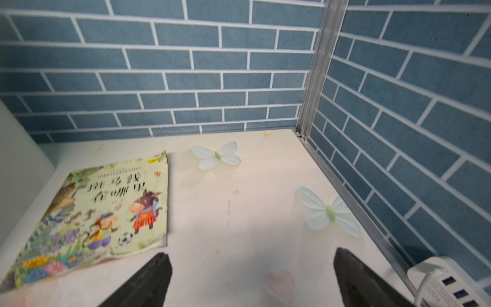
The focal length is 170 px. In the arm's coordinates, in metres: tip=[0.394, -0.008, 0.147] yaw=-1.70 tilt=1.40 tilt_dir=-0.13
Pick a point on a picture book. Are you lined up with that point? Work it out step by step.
Picture book: pixel (104, 219)
Going straight down, the gripper lands: below the picture
Gap right in the picture ≈ -0.204 m
Gap up in the picture ≈ 0.103 m
Picture right, in the arm's axes = (cos(yaw), sin(yaw)) = (cos(-1.70), sin(-1.70)) = (-0.129, -0.992)
Picture up, in the arm's axes = (-sin(yaw), cos(yaw)) = (0.992, -0.129)
Move = gap right · picture right + gap up · picture up = -0.204 · (-0.129, -0.992) + 0.103 · (0.992, -0.129) = (0.128, 0.189) m
Target = tip + move = (0.394, -0.008) + (0.128, 0.189) = (0.522, 0.181) m
Length of the move = √(0.128² + 0.189²) = 0.228 m
Lined up (within 0.02 m)? 0.228 ≥ 0.02, so no
